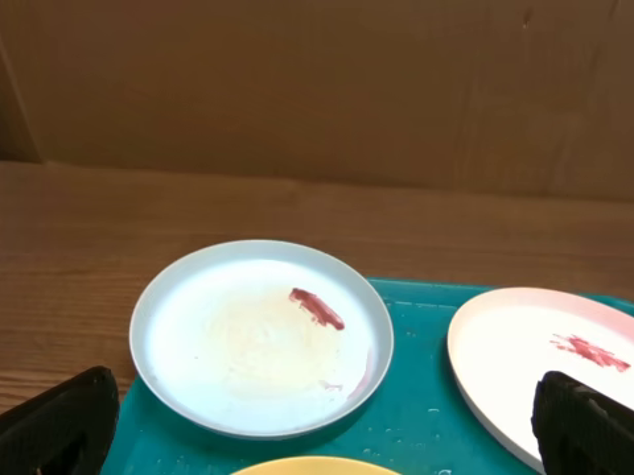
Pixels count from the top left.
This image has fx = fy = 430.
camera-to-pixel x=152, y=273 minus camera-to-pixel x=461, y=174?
approx. -0.199 m
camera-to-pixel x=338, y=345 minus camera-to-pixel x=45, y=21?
approx. -0.240 m
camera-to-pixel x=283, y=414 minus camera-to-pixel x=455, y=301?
approx. -0.110 m
